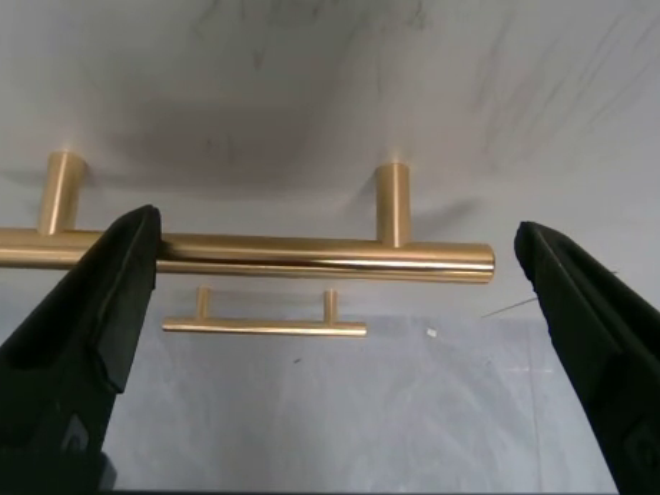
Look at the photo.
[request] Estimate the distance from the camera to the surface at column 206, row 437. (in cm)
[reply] approximately 47.9 cm
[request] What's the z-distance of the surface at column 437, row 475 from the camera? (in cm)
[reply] approximately 49.1 cm
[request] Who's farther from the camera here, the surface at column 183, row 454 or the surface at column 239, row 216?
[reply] the surface at column 183, row 454
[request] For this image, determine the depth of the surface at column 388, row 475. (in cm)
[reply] approximately 48.5 cm
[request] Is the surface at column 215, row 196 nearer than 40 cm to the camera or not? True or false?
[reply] true
